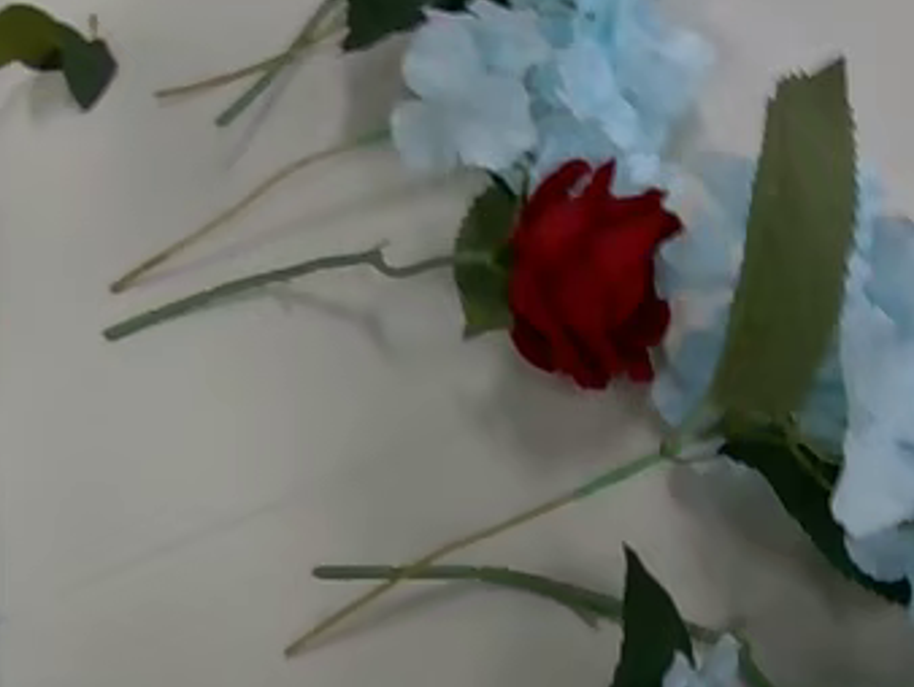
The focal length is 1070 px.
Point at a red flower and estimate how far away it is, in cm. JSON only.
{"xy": [582, 271], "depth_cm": 39.5}
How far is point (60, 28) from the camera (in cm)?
65.5
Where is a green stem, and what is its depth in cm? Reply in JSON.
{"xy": [585, 601], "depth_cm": 40.6}
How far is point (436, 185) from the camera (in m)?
0.527
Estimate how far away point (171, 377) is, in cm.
52.0
